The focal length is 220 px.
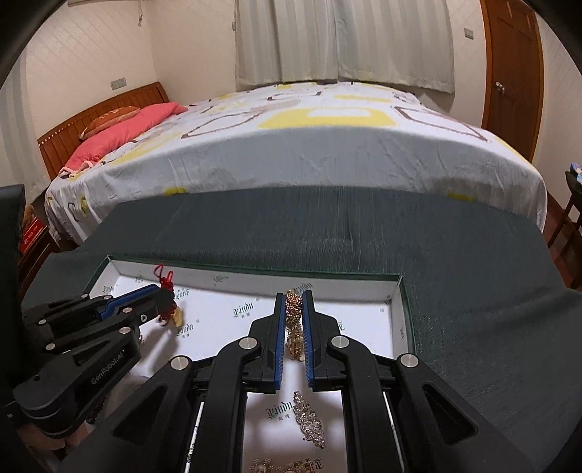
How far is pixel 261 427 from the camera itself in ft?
0.365

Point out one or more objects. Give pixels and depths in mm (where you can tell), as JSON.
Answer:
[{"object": "green-rimmed tray", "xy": [403, 309], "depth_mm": 137}, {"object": "gold chain", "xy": [294, 327]}, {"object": "rhinestone hair clip", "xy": [309, 418], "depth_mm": 113}]

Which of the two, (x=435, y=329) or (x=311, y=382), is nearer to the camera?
(x=311, y=382)

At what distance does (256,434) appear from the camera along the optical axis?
0.107 metres

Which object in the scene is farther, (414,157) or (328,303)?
(414,157)

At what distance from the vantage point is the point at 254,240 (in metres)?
0.272

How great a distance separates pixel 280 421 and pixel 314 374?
0.297ft

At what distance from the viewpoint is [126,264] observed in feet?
0.687

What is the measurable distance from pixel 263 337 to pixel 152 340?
15.2cm

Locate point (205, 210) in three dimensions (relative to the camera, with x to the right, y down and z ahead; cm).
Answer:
(-14.5, -5.5, 34.3)

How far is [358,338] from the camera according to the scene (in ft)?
0.499

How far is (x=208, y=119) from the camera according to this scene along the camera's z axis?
0.626m

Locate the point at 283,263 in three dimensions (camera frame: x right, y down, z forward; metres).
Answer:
(-0.012, 0.020, 0.236)

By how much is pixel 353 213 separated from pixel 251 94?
122.1 cm

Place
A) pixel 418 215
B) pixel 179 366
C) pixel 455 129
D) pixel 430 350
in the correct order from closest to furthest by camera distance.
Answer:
pixel 179 366 → pixel 430 350 → pixel 418 215 → pixel 455 129

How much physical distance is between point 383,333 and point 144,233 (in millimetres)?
376

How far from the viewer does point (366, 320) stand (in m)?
0.162

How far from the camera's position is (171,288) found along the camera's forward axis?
6.33 inches
